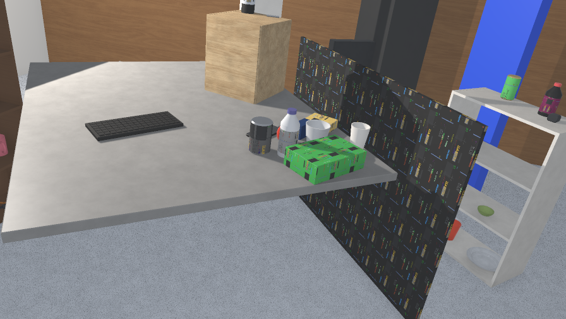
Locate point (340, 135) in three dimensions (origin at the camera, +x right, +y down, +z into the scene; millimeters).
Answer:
(221, -94, 1628)

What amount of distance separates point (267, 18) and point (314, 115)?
51.0cm

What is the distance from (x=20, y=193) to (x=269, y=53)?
1098mm

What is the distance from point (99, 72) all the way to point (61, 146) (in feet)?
2.597

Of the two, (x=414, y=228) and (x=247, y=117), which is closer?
(x=247, y=117)

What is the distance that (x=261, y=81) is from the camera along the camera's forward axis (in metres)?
1.814

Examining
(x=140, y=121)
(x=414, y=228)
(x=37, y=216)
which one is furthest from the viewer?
(x=414, y=228)

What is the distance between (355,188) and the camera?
7.245 feet

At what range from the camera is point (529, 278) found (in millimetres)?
2315

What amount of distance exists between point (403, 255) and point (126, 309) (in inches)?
49.30

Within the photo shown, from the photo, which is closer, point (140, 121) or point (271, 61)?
point (140, 121)

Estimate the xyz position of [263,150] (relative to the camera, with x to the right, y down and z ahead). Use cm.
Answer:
(-6.6, -3.0, 139.2)

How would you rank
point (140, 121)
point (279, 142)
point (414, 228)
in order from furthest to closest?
point (414, 228)
point (140, 121)
point (279, 142)

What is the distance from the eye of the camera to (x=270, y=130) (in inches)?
54.05

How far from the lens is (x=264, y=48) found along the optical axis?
5.763 feet

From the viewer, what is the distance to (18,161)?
3.922 ft

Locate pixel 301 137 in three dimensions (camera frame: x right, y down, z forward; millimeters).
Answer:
(68, -82, 1547)

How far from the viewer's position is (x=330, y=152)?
4.358 ft

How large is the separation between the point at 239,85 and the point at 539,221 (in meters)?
1.653

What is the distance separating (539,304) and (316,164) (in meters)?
1.666

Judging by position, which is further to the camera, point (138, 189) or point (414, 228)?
point (414, 228)

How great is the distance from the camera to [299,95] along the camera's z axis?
2.657 metres

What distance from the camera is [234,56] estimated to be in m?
1.787
